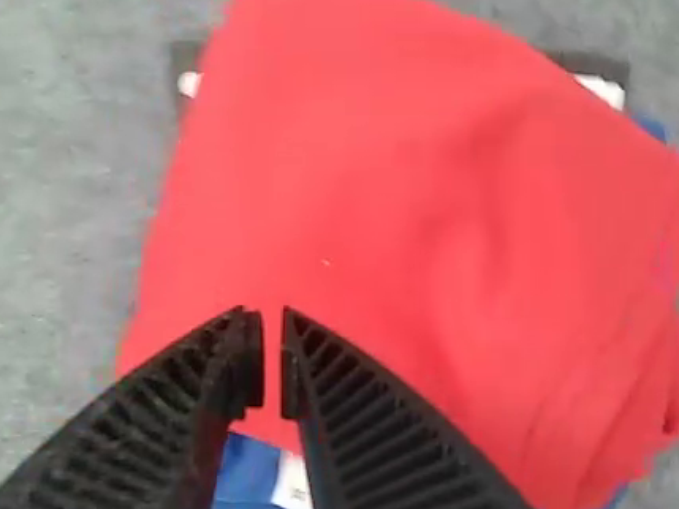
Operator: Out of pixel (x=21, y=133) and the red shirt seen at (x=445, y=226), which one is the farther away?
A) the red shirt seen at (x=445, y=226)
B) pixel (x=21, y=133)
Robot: B
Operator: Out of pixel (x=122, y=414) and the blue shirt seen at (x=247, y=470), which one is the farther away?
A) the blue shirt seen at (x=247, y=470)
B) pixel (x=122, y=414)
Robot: A
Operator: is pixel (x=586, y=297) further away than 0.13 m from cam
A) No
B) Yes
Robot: B
